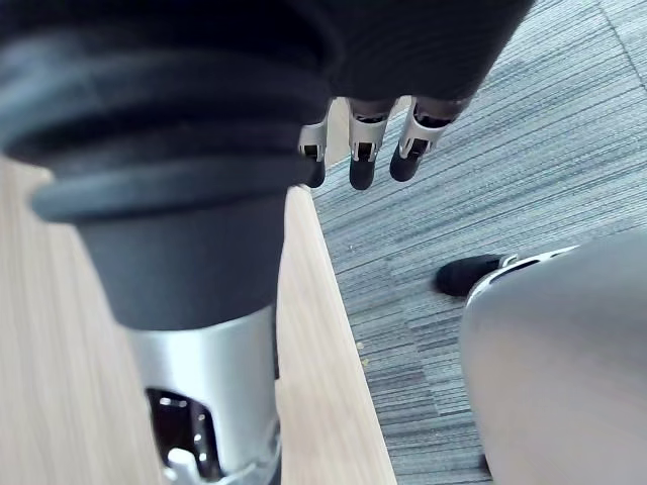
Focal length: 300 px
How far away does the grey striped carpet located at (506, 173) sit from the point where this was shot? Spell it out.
Fifty-five centimetres.
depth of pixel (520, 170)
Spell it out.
Fifty-four centimetres.
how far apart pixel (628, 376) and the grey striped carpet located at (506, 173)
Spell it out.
Fifty-four centimetres.
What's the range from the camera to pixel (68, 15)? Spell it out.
Three centimetres.
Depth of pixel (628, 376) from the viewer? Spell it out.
Eleven centimetres.
